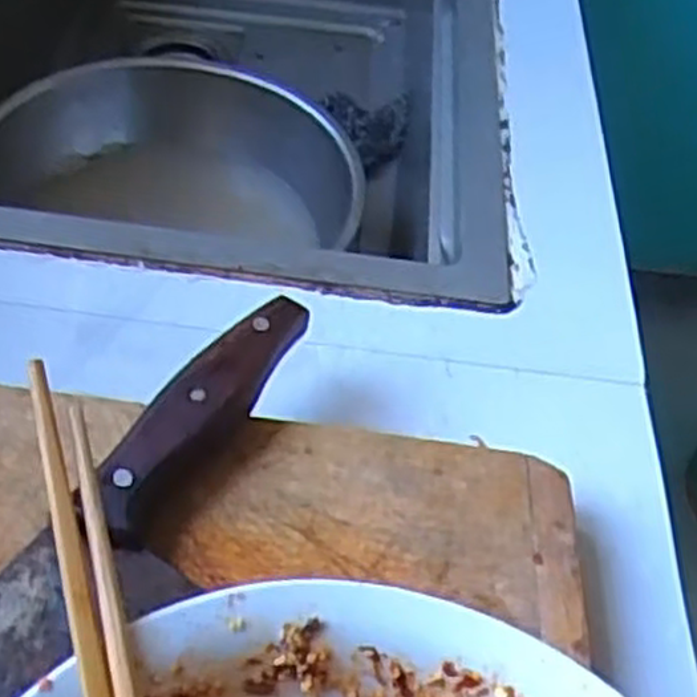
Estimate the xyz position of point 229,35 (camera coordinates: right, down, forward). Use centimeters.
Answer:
(-13.1, -34.0, 102.9)

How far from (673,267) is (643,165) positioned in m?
0.187

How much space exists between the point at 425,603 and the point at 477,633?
16 mm

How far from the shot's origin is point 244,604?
0.886 ft

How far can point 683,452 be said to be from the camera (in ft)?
5.727

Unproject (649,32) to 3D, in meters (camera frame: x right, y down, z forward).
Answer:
(0.383, -0.405, 1.271)

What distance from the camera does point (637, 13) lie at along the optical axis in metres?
1.247

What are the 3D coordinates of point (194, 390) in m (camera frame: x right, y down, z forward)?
(-0.059, 0.016, 0.357)

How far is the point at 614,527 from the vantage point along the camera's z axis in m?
0.411

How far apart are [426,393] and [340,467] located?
3.44 inches

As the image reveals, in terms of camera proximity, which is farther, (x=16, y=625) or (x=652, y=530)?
(x=652, y=530)

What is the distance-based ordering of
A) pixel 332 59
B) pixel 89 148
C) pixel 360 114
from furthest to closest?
pixel 332 59, pixel 360 114, pixel 89 148

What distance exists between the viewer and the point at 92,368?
436mm

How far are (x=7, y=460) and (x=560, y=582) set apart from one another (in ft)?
0.697

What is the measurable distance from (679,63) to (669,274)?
0.359 m

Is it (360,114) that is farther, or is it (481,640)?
(360,114)

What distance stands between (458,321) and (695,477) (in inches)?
38.80

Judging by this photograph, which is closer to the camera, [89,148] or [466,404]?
[466,404]

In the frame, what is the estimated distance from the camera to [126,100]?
0.770 metres

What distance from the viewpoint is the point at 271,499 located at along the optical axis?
0.362 m

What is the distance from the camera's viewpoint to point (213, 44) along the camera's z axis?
3.322 feet

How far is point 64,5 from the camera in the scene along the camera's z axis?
3.308 ft

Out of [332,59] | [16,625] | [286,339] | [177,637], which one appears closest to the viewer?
[177,637]
